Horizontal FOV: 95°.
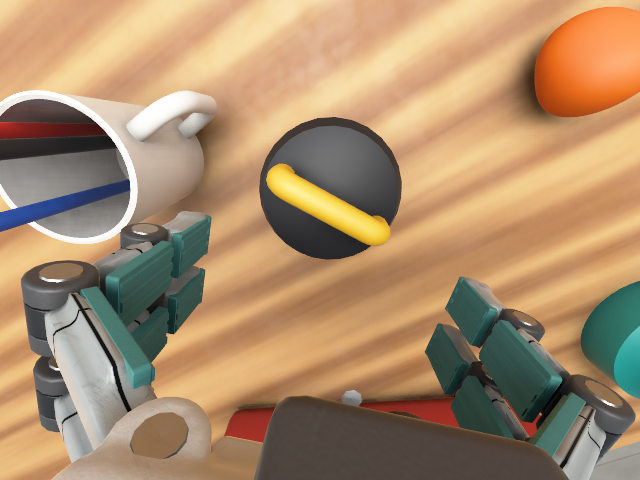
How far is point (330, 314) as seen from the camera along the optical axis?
0.941ft

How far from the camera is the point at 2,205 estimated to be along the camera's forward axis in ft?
0.843

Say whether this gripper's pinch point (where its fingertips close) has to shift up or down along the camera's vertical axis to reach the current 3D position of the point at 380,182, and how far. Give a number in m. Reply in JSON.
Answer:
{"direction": "up", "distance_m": 0.052}

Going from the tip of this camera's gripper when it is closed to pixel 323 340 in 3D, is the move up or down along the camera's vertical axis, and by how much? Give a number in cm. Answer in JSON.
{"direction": "down", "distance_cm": 7.7}

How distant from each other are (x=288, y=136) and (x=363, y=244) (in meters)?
0.066

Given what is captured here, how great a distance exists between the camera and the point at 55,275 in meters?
0.072

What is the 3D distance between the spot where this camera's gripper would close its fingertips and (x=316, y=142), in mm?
71

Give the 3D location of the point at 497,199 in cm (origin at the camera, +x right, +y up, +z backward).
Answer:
(14.5, 3.3, -24.2)

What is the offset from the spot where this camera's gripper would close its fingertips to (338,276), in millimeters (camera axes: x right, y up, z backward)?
(14, -9, -124)

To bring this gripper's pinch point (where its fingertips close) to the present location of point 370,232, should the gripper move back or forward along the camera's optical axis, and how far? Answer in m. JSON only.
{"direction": "back", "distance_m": 0.023}

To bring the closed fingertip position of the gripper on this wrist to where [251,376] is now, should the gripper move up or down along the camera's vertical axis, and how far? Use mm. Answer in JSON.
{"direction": "down", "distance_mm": 123}

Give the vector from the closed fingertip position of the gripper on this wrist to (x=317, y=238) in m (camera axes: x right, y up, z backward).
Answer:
(-0.005, 0.025, -0.004)

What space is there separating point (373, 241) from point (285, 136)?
0.221 feet

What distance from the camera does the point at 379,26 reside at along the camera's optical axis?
0.664ft

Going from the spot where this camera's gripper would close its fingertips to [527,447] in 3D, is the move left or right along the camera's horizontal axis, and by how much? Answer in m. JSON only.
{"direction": "right", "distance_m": 0.019}

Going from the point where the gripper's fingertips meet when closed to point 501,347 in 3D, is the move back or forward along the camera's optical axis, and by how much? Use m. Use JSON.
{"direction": "back", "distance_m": 0.041}

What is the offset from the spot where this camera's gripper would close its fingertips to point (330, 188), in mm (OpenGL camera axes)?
(2, 49, 7)

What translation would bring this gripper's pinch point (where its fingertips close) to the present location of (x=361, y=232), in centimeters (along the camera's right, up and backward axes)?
(1.4, 2.7, 2.3)

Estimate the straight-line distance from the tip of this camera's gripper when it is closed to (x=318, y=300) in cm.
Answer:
13.8

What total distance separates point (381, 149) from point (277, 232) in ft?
0.218
